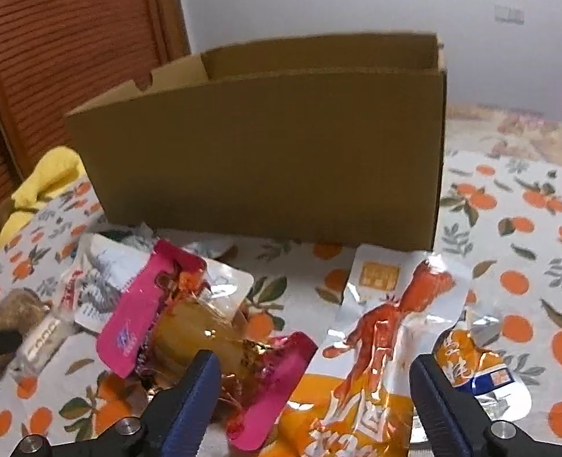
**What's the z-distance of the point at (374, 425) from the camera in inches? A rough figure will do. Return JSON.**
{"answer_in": 5}

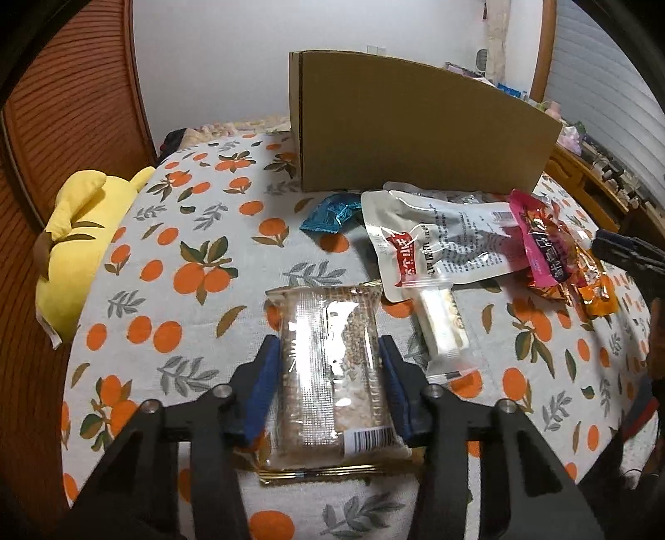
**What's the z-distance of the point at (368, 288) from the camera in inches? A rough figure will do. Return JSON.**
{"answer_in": 5}

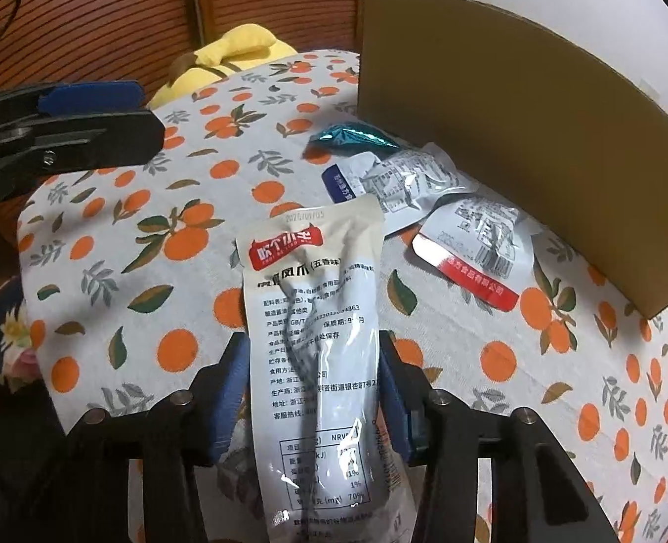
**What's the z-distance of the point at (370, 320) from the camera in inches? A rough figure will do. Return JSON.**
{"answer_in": 4}

